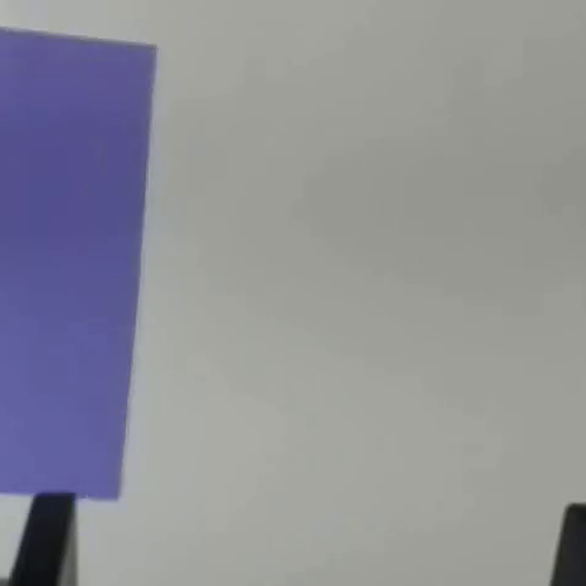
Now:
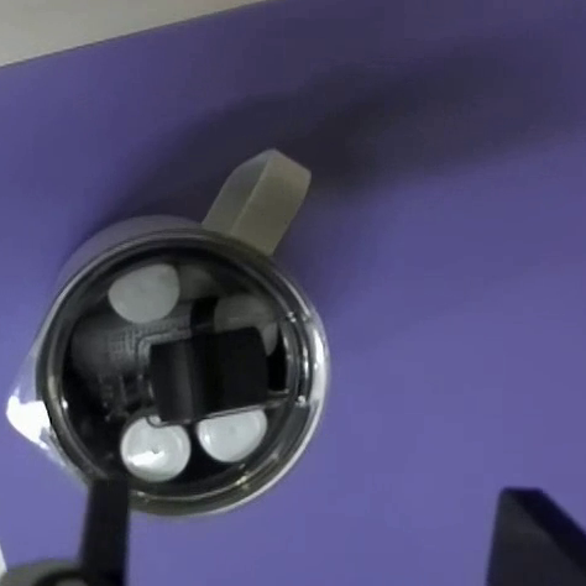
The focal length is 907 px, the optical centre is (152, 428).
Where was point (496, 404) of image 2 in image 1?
out of view
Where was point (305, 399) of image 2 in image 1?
out of view
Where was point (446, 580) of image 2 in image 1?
out of view
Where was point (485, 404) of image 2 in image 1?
out of view
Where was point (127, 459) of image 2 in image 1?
out of view
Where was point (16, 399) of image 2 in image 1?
out of view
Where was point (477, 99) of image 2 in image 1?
out of view
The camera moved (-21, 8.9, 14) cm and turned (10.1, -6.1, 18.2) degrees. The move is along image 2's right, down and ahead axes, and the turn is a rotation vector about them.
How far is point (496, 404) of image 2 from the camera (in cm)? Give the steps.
Same point in image 1: out of view, so can't triangulate
Depth ≈ 37.7 cm
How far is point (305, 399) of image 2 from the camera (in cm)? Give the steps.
Same point in image 1: out of view, so can't triangulate
Depth ≈ 27.0 cm
